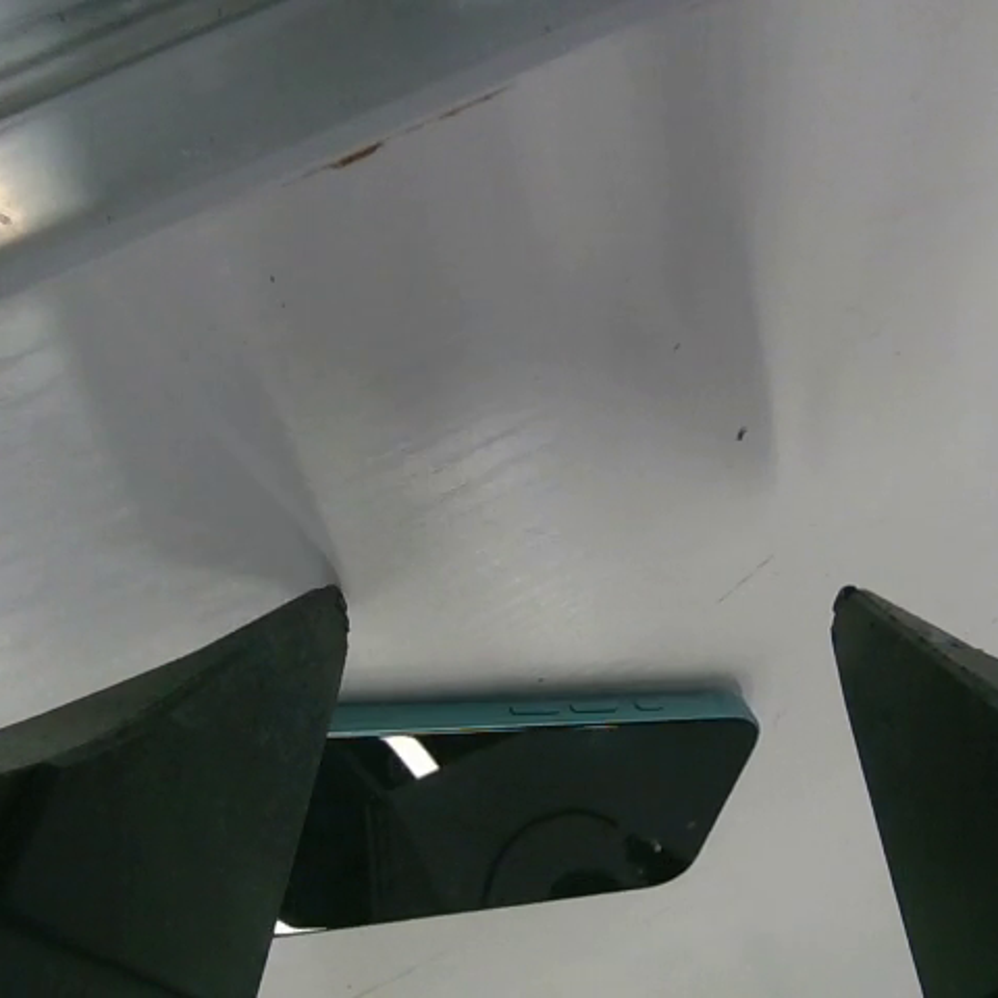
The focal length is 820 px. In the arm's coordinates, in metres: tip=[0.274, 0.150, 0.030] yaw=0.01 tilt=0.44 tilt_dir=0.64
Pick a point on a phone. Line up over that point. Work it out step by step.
Phone: pixel (479, 805)
Where the gripper would land: (560, 553)
Offset right in the picture ≈ -0.024 m
Offset up in the picture ≈ -0.063 m
Picture right, in the arm's axes = (cos(yaw), sin(yaw)) = (cos(0.01), sin(0.01)) = (1.000, 0.010)
Picture up, in the arm's axes = (-sin(yaw), cos(yaw)) = (-0.010, 1.000)
Move = offset right × picture right + offset up × picture up = -0.024 × (1.000, 0.010) + (-0.063) × (-0.010, 1.000) = (-0.023, -0.063) m
Goal = tip + move = (0.274, 0.150) + (-0.023, -0.063) = (0.251, 0.087) m
Distance to move = √((-0.023)² + (-0.063)²) = 0.067 m
Lined up already (within 0.02 m)? 0.067 ≥ 0.02, so no
